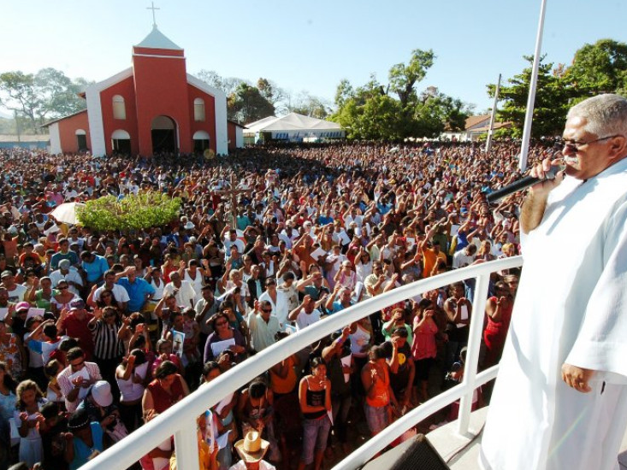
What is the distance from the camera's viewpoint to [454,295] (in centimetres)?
518

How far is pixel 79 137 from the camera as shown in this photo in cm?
3143

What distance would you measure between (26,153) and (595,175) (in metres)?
38.0

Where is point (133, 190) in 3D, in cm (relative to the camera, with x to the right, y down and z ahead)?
(-528, -129, 1335)

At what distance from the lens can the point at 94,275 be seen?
21.3 feet

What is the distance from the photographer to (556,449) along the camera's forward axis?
4.82 feet

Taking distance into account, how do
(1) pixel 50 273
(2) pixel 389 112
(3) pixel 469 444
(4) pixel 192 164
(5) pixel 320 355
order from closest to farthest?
1. (3) pixel 469 444
2. (5) pixel 320 355
3. (1) pixel 50 273
4. (4) pixel 192 164
5. (2) pixel 389 112

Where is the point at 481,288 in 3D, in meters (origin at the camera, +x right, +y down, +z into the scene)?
(0.62, 0.20, 1.69)

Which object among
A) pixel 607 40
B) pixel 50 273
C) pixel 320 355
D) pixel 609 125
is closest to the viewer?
pixel 609 125

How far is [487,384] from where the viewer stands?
4.75 meters

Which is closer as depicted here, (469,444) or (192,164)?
(469,444)

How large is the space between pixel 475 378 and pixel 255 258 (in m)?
5.53

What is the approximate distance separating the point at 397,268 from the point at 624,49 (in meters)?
49.9

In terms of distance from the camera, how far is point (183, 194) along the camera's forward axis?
12.3 m

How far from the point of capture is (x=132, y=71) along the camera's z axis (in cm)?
2923

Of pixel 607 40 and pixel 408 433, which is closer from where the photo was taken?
pixel 408 433

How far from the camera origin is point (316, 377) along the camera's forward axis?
3.84 meters

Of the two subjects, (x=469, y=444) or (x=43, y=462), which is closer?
(x=469, y=444)

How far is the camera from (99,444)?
3.64m

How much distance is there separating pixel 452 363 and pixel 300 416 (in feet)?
6.61

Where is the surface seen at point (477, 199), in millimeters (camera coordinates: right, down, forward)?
(3553, -768, 9936)

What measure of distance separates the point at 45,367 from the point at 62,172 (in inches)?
602

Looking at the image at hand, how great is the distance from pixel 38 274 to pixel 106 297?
49.5 inches
